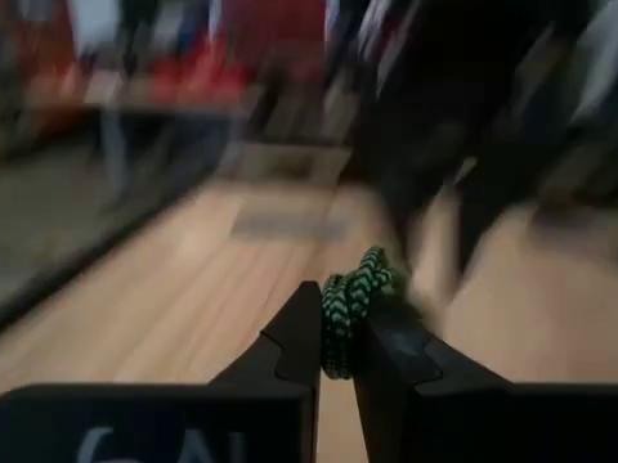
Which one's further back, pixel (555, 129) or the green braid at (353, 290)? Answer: pixel (555, 129)
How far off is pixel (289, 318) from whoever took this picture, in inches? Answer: about 3.2 in
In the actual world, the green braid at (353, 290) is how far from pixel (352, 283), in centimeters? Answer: about 0.3 cm
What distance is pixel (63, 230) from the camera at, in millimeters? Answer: about 2576 mm
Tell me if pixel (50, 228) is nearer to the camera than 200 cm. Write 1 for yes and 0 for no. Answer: 0
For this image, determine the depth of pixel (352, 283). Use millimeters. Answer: about 99 mm
